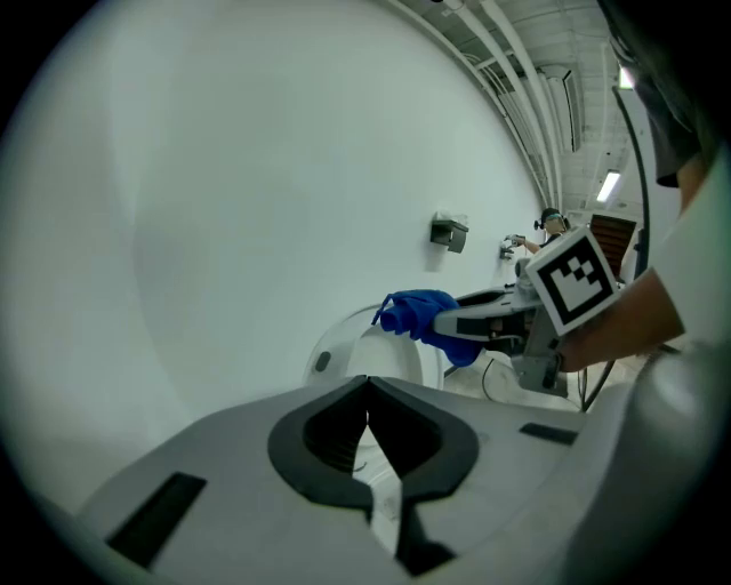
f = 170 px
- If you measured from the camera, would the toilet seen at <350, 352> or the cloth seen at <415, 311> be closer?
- The cloth.
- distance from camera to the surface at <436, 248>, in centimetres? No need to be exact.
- Around 78 cm.
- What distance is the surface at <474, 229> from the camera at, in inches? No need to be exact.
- Around 37 in.
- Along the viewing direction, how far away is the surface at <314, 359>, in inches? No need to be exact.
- Around 11 in.
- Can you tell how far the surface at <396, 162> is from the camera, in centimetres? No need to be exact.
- Around 57 cm.
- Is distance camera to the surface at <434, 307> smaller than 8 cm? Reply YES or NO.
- NO.
